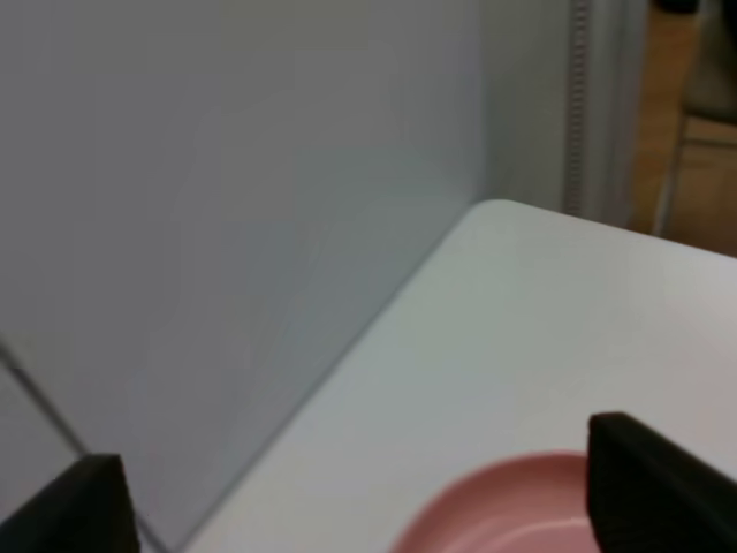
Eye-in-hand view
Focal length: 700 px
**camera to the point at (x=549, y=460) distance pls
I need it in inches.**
~15.1 in

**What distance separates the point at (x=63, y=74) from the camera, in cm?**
~27.9 cm

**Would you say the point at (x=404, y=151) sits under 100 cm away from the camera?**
Yes

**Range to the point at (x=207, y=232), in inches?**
~14.6 in

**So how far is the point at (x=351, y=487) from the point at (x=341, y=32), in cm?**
~27.2 cm

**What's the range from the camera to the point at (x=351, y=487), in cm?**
~42.8 cm

